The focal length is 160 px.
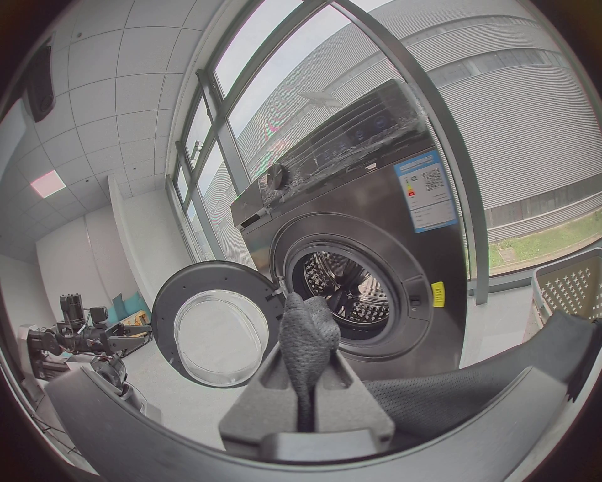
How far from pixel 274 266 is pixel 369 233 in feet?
1.080

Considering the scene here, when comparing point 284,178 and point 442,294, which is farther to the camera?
point 284,178

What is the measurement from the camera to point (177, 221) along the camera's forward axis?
3.267m

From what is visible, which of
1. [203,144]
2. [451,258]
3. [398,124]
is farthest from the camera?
[203,144]

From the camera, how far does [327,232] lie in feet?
1.129

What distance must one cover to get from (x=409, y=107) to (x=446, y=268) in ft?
0.824

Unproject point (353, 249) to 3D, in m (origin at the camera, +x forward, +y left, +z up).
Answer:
(0.317, -0.106, -0.018)

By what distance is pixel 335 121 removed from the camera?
240mm

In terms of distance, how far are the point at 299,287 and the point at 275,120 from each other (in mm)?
1238

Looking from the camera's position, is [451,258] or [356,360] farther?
[356,360]

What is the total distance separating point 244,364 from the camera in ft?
1.498

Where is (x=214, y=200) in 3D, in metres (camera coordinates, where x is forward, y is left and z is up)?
(2.173, 1.270, 0.589)

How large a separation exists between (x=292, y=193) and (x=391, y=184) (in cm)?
20.0

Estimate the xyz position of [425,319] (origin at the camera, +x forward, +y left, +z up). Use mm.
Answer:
(257, -248, -158)

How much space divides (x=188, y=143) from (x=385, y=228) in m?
3.240

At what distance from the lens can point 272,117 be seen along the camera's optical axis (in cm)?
108.6

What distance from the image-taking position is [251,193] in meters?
0.448

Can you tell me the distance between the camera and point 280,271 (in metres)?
0.513

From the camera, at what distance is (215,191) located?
2047mm

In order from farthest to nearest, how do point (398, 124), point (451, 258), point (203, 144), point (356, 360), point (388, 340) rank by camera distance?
point (203, 144)
point (356, 360)
point (388, 340)
point (451, 258)
point (398, 124)

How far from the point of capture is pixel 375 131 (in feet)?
0.661

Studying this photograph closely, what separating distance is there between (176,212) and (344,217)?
4.200 metres

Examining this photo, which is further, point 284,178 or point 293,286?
point 293,286
